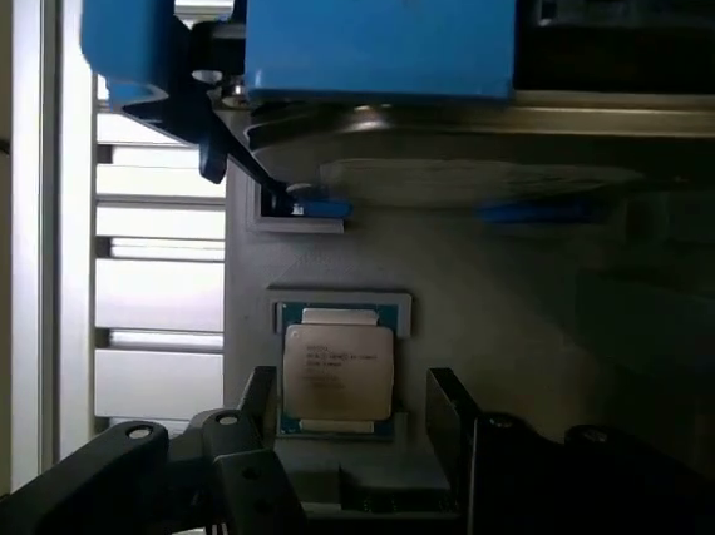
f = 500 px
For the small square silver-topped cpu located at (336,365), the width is four centimetres.
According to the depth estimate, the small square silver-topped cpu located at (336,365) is nineteen centimetres from the camera.
